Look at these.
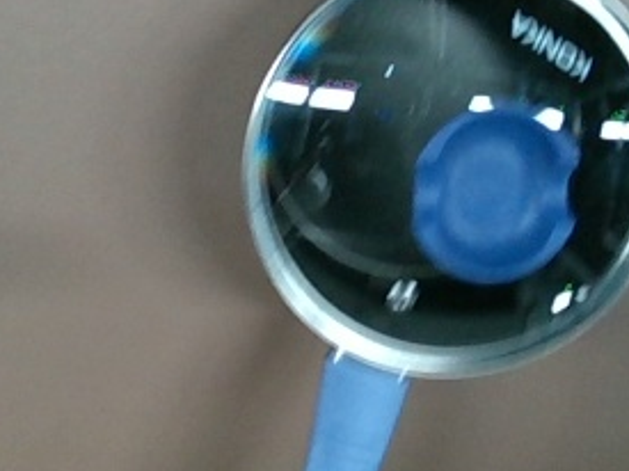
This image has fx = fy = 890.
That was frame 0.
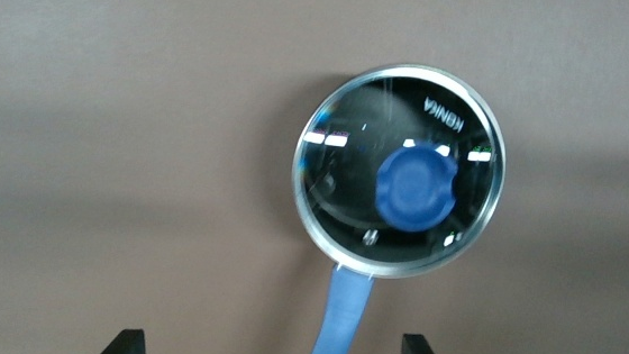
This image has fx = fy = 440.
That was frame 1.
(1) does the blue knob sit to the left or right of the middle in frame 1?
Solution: right
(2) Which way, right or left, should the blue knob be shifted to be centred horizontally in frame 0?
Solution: left
